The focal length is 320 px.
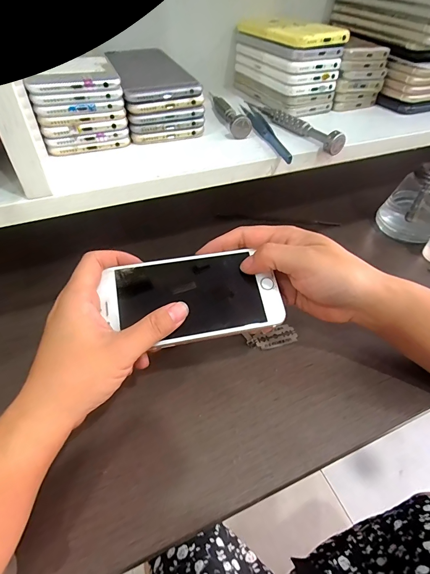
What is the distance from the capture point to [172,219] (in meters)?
0.426

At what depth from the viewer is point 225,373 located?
0.924ft

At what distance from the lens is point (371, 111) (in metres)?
0.350

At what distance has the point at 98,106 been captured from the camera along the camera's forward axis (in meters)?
0.246

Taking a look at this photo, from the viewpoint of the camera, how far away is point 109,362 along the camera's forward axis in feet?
0.641

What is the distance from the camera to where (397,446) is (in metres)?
1.037

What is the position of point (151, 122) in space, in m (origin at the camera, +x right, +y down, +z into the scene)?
(-0.052, -0.136, 0.269)

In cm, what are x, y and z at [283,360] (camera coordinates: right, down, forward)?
(6.2, 6.6, 29.4)

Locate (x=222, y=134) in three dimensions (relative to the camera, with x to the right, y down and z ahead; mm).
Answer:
(7, -140, 298)

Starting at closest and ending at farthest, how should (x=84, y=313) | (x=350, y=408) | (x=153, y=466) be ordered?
(x=84, y=313)
(x=153, y=466)
(x=350, y=408)

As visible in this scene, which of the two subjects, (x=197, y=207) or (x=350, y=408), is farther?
(x=197, y=207)

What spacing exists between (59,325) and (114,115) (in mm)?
169

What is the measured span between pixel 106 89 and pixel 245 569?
0.625 meters

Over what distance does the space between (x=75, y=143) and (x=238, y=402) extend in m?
0.243

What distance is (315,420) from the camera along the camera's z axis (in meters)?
0.256

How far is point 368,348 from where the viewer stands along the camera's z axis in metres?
0.299

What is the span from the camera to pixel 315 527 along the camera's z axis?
906mm

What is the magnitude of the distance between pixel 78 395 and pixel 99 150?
192mm

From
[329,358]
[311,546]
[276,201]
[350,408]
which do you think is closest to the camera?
[350,408]

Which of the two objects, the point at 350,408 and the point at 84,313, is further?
the point at 350,408

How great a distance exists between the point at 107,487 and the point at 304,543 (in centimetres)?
92.4

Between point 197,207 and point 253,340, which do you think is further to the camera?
point 197,207

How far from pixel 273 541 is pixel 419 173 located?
971mm
